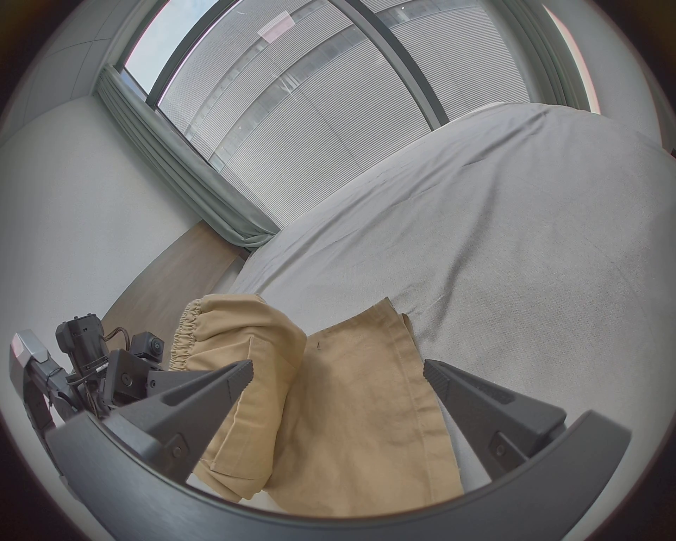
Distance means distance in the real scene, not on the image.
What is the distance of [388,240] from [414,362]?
24.3 centimetres

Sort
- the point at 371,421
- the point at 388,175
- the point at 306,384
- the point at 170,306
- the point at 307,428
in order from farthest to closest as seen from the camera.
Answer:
the point at 170,306 > the point at 388,175 > the point at 306,384 > the point at 307,428 > the point at 371,421

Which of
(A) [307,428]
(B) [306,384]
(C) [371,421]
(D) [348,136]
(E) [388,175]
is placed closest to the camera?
(C) [371,421]

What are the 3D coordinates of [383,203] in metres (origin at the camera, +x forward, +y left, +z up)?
(0.494, -0.129, 0.192)

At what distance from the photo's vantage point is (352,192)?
31.22 inches

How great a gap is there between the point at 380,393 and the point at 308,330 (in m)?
0.18

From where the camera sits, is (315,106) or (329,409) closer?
(329,409)

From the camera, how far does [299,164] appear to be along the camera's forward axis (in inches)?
42.88

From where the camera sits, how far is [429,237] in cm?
28.6

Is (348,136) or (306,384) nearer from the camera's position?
(306,384)

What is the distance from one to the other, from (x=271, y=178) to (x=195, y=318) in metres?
1.26

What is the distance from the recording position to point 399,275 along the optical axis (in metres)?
0.28

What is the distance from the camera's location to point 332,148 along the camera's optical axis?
1017 millimetres

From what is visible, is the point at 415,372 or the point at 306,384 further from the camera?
the point at 306,384

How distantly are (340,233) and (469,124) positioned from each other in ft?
2.45

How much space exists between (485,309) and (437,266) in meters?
0.09

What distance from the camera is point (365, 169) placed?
1080 millimetres

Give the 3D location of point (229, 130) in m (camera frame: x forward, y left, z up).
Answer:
(0.941, 0.740, 0.958)

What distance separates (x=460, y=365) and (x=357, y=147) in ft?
3.97

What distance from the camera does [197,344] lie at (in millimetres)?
136

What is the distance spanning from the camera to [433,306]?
20.4 cm

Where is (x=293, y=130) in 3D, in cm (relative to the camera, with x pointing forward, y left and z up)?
(95.3, 27.9, 87.6)

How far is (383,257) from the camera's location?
33.3 centimetres
